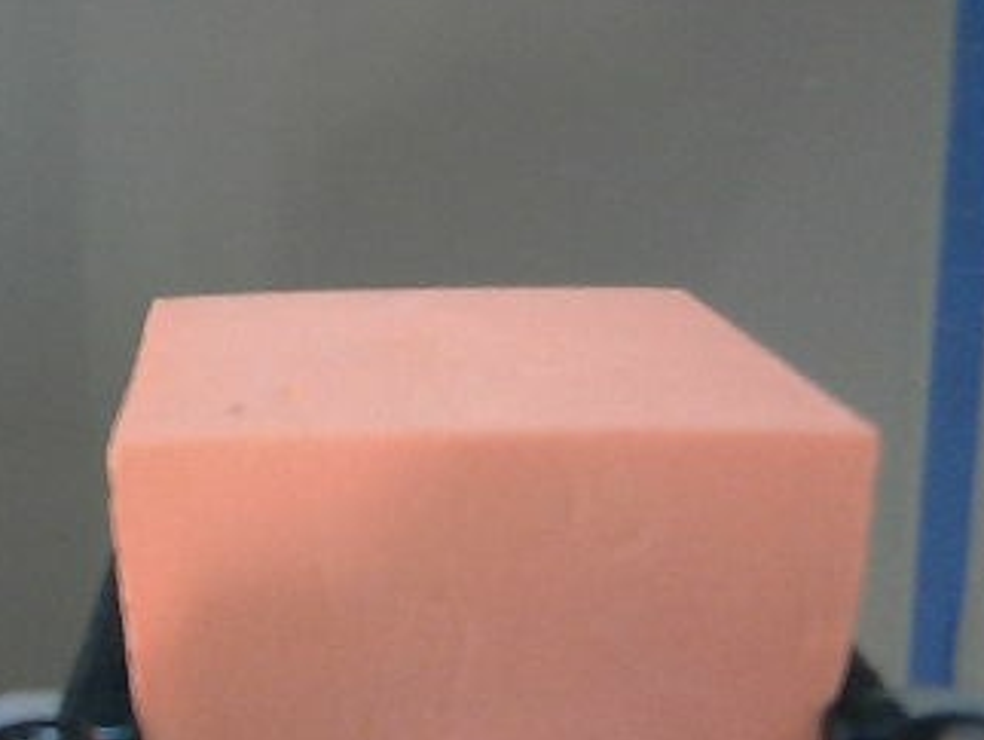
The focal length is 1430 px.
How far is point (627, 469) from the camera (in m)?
0.114
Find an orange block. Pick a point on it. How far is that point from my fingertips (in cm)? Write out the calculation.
Where the fingertips would meet: pixel (449, 620), depth ≈ 15.9 cm
Orange block: pixel (493, 567), depth ≈ 11.5 cm
Ahead = object depth − fingertip depth = 11.5 − 15.9 = -4.4 cm
Right of the fingertips ≈ 0.0 cm
Down from the fingertips ≈ -1.5 cm
Distance = √(ahead² + right² + down²) = √((-4.4)² + 0.0² + (-1.5)²) = 4.6 cm
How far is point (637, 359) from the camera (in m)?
0.138
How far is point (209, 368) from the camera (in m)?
0.134
